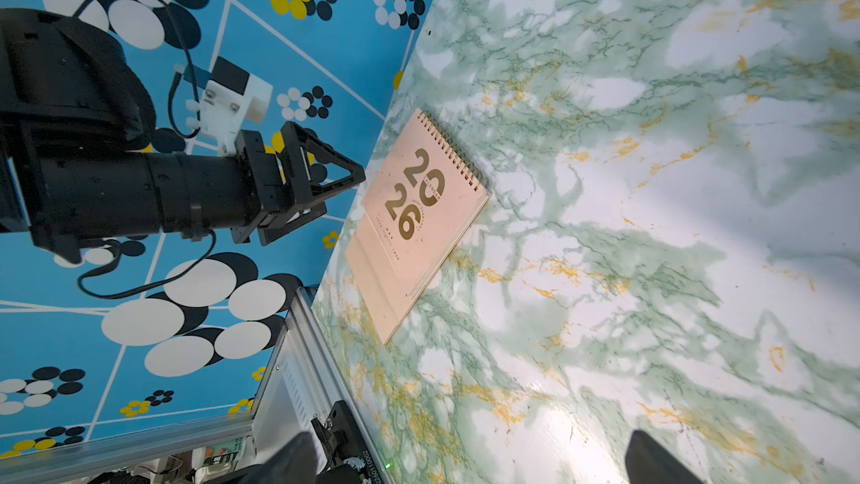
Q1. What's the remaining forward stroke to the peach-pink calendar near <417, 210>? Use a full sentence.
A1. The approach depth from the fingertips to the peach-pink calendar near <417, 210> is about 26.8cm.

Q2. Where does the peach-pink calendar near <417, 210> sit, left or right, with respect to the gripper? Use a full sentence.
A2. The lateral correction needed for the peach-pink calendar near <417, 210> is to the left.

